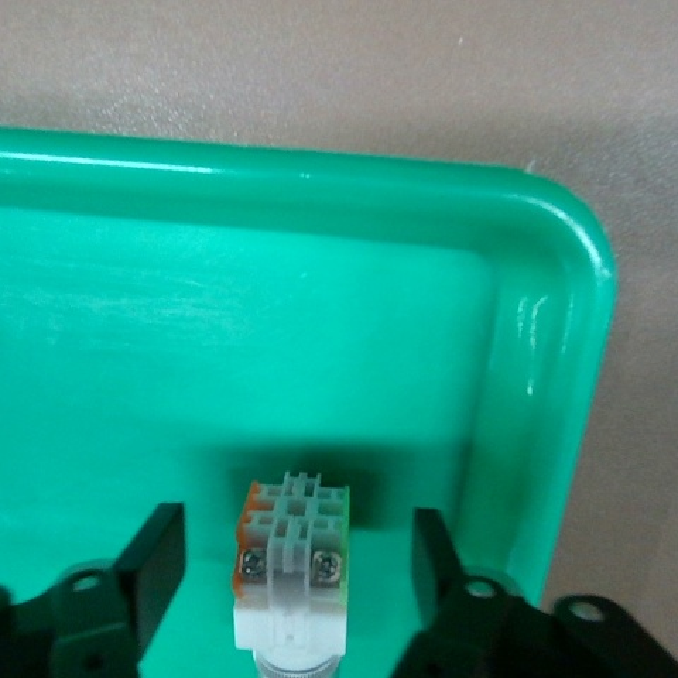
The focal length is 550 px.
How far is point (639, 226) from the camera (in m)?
0.14
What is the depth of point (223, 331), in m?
0.16
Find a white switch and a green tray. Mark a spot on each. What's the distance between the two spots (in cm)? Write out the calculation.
White switch: pixel (293, 558), depth ≈ 13.6 cm
Green tray: pixel (301, 185), depth ≈ 11.7 cm
Offset across the image ≈ 8.7 cm
Depth offset = 13.6 − 11.7 = 1.9 cm
Distance = √(offset across the image² + depth offset²) = √(8.7² + 1.9²) = 8.9 cm
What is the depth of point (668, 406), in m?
0.15
